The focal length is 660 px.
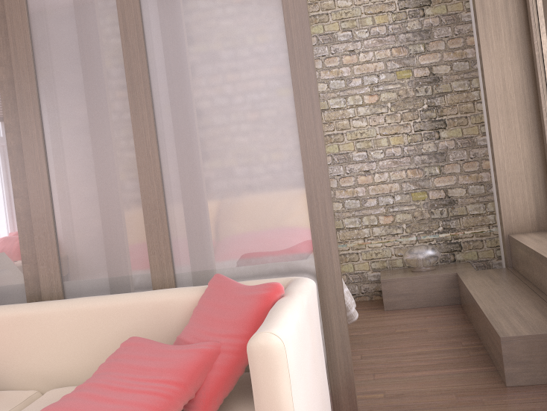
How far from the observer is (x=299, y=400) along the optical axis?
1.82 meters

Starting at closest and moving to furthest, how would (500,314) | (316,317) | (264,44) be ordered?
(316,317) → (264,44) → (500,314)

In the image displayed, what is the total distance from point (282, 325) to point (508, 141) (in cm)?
357

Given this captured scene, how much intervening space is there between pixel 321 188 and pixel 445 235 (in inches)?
118

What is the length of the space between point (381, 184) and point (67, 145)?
312cm

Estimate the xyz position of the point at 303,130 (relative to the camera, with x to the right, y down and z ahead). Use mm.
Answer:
(122, -302, 2669)

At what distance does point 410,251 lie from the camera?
518cm

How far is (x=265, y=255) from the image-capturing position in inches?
108

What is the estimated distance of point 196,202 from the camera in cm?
278

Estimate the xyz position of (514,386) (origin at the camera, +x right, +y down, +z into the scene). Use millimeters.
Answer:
(1147, 860, 3195)

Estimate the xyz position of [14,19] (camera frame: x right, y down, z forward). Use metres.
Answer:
(-1.15, -0.82, 2.89)

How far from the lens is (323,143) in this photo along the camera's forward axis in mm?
2661

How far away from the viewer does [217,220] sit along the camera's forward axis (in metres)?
2.77

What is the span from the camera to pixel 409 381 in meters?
3.45

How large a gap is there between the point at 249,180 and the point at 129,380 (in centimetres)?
99

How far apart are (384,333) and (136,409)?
9.16 ft

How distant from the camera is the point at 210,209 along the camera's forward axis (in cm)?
277

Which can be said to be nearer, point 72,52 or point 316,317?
point 316,317

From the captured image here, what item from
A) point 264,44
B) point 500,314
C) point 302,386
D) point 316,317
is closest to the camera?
point 302,386

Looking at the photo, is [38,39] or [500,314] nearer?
[38,39]

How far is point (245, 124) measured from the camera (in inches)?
107

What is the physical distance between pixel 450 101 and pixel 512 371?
8.79 ft

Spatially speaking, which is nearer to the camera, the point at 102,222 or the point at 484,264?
the point at 102,222
